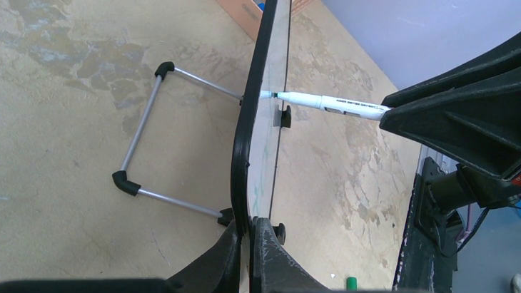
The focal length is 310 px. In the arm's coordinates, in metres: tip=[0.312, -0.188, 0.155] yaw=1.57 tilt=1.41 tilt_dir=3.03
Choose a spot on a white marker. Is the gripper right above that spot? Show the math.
White marker: pixel (349, 107)
Spot straight below the gripper: (166, 280)
Gap right in the image ≈ 0.055 m
Gap up in the image ≈ 0.084 m
Image right, in the arm's axes = (cos(yaw), sin(yaw)) = (cos(1.57), sin(1.57)) = (0.001, 1.000)
Image up, in the arm's axes = (-sin(yaw), cos(yaw)) = (-1.000, 0.001)
Move = gap right × image right + gap up × image up = 0.055 × (0.001, 1.000) + 0.084 × (-1.000, 0.001) = (-0.084, 0.055) m
Goal = tip + move = (0.312, -0.188) + (-0.084, 0.055) = (0.228, -0.133) m
Distance to move = √((-0.084)² + 0.055²) = 0.100 m
Lined up (within 0.02 m)? 0.100 ≥ 0.02, so no
